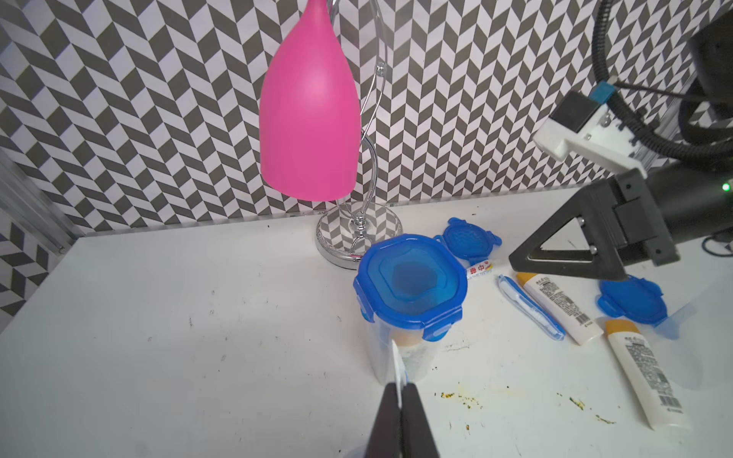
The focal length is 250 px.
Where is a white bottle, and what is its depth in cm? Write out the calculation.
Location: (653, 388)
Edge pixels: (631, 383), (660, 368)
Size in the image = √((660 − 631)² + (383 − 368)²) = 33 px
Real size ≈ 3.6 cm
Depth = focal length × real size / size in the image = 250 × 3.6 / 33 = 27.3 cm
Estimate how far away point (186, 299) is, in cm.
33.9
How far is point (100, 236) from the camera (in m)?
0.40
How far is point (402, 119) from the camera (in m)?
0.44
